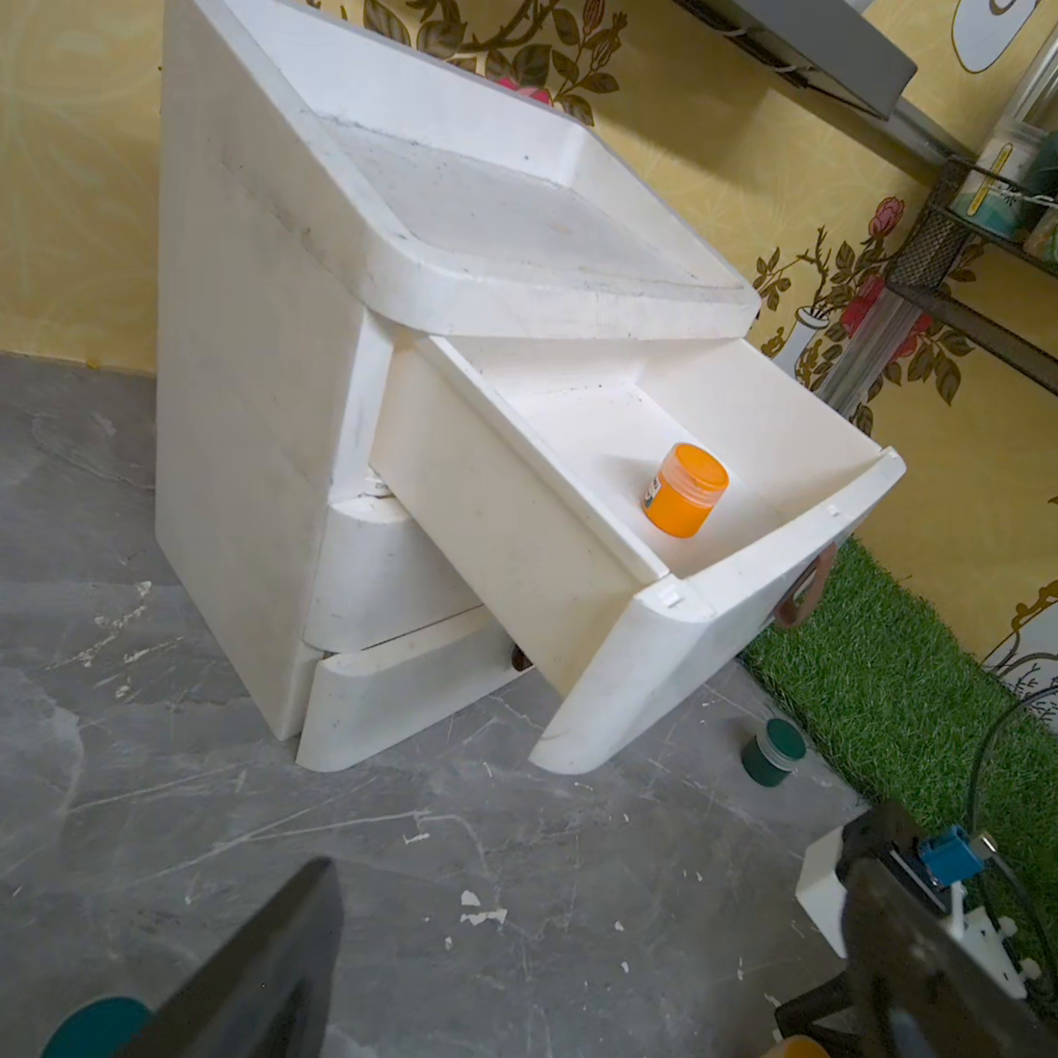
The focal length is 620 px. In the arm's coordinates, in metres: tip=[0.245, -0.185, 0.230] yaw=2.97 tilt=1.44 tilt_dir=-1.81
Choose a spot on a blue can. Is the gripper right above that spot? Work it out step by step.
Blue can: pixel (90, 1041)
Where the gripper would land: below the image
Offset right in the image: about -0.086 m
Offset up in the image: about 0.030 m
Image right, in the arm's axes = (cos(yaw), sin(yaw)) = (cos(2.97), sin(2.97)) = (-0.985, 0.171)
Image up, in the arm's axes = (-sin(yaw), cos(yaw)) = (-0.171, -0.985)
Move = offset right * image right + offset up * image up = -0.086 * (-0.985, 0.171) + 0.030 * (-0.171, -0.985) = (0.080, -0.044) m
Target = tip + move = (0.245, -0.185) + (0.080, -0.044) = (0.325, -0.229) m
Distance to move = sqrt(0.080^2 + (-0.044)^2) = 0.091 m
Lined up (within 0.02 m)? 0.091 >= 0.02, so no
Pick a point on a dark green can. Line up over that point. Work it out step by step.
Dark green can: pixel (771, 752)
Where the gripper would land: below the image
Offset right in the image: about 0.231 m
Offset up in the image: about 0.228 m
Image right, in the arm's axes = (cos(yaw), sin(yaw)) = (cos(2.97), sin(2.97)) = (-0.985, 0.171)
Image up, in the arm's axes = (-sin(yaw), cos(yaw)) = (-0.171, -0.985)
Move = offset right * image right + offset up * image up = 0.231 * (-0.985, 0.171) + 0.228 * (-0.171, -0.985) = (-0.267, -0.185) m
Target = tip + move = (0.245, -0.185) + (-0.267, -0.185) = (-0.022, -0.370) m
Distance to move = sqrt((-0.267)^2 + (-0.185)^2) = 0.325 m
Lined up before moving (within 0.02 m)? 0.325 >= 0.02, so no
